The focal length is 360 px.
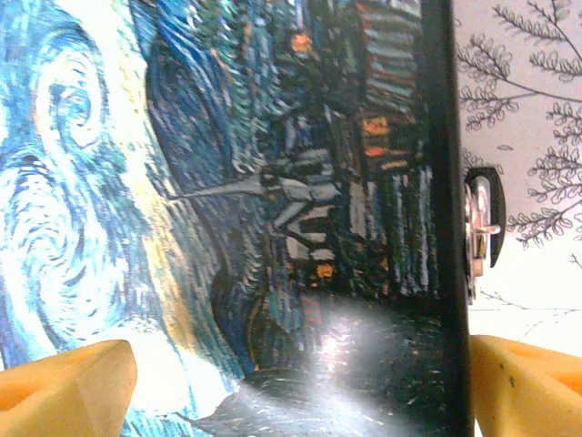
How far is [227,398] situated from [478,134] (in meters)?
0.13

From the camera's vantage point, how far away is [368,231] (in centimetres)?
7.5

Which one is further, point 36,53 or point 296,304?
point 36,53

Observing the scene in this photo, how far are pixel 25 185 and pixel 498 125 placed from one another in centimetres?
16.9

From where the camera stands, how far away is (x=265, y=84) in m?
0.08

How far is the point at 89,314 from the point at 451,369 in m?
0.11

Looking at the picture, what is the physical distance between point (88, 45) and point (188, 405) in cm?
10.5

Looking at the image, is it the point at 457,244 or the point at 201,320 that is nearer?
the point at 457,244

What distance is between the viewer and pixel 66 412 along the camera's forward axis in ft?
0.22

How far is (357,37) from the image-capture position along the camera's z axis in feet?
0.23

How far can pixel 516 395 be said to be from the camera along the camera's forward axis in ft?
0.24

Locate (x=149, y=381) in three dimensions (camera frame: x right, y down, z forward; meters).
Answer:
(-0.045, 0.050, 0.109)

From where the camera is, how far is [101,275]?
0.11m

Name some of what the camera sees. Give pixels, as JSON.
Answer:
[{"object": "small silvery metal fitting", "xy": [479, 227]}]

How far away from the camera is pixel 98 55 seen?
0.10m

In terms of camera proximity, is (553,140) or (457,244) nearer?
(457,244)

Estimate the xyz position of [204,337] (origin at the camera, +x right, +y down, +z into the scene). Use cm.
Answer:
(-2.4, 3.2, 9.6)

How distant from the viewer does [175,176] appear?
91 millimetres
